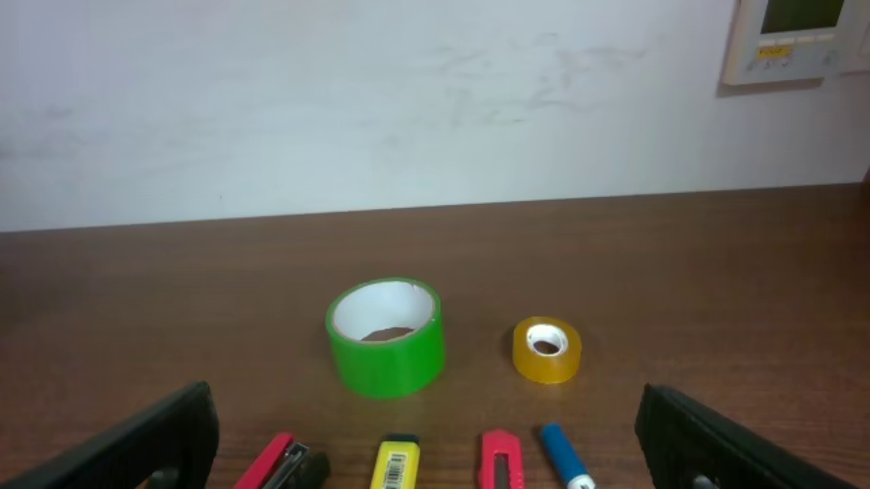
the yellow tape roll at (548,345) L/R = right
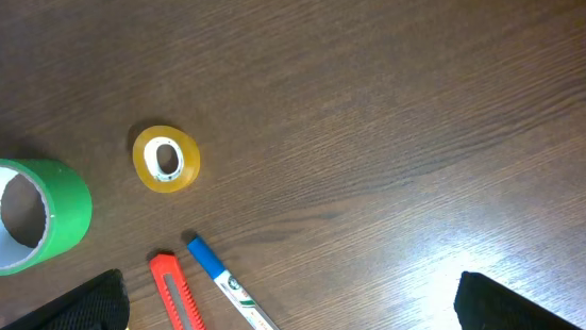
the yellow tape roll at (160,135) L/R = left
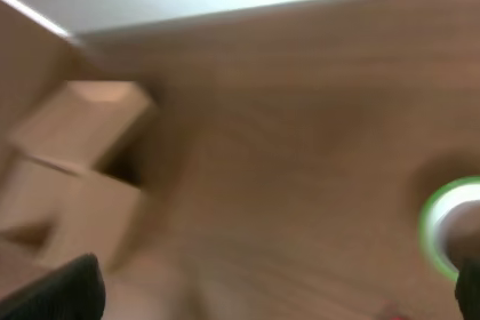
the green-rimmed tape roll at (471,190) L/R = right
